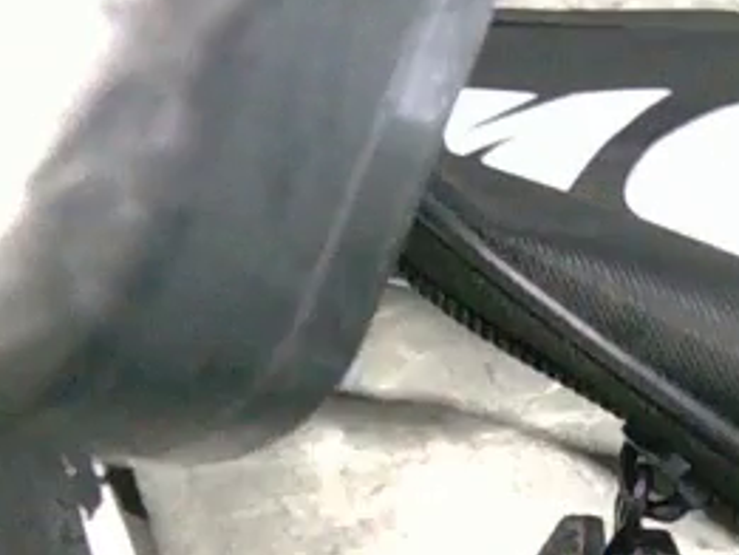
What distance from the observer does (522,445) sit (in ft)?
0.84

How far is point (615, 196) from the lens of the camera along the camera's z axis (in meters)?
0.24

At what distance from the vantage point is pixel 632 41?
0.26 m

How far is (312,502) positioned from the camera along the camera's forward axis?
279 millimetres

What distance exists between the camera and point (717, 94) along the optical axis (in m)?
0.25
